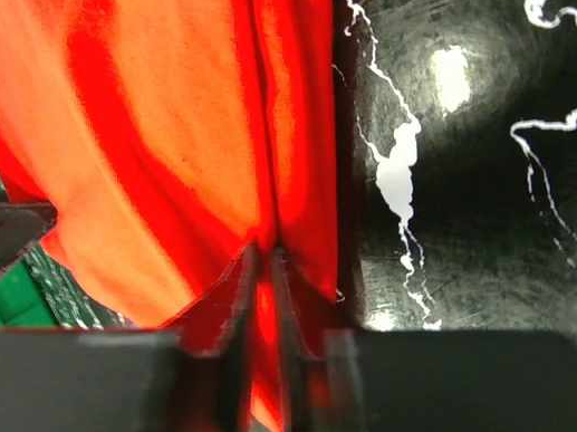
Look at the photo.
For the fingertips to be even with the red cloth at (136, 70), the arm must advance 4.6 centimetres.
The sideways correction needed to align the end effector with the red cloth is 4.3 centimetres to the left.
